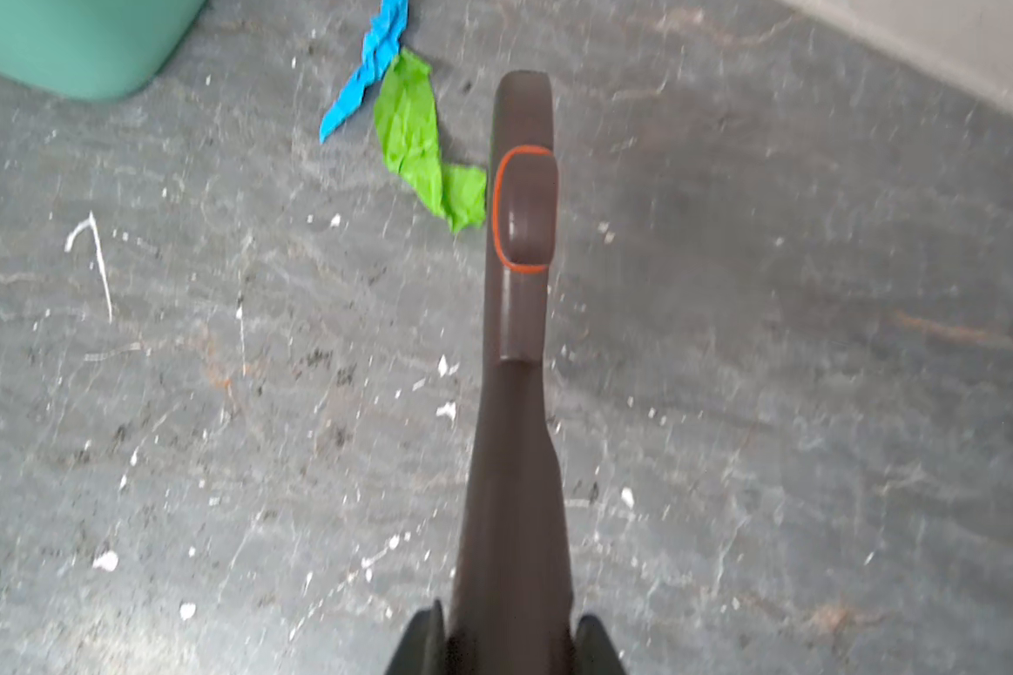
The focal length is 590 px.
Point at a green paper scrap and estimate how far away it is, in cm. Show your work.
Position in the image: (405, 111)
Edge pixels: (386, 73), (466, 228)
Apparent size = √((466 - 386)² + (228 - 73)²) = 174 px
Real size ≈ 10.9 cm
Depth = focal length · real size / apparent size = 590 · 10.9 / 174 = 37.0 cm
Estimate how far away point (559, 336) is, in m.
0.351
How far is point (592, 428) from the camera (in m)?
0.337
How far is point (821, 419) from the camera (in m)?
0.339
